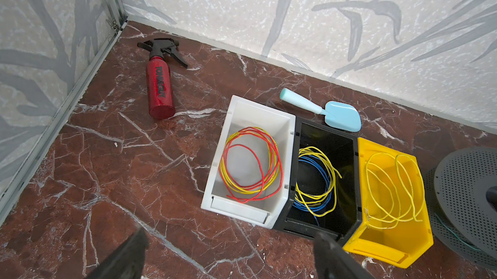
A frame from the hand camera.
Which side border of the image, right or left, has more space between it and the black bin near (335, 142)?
left
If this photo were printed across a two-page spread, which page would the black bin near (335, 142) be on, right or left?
right
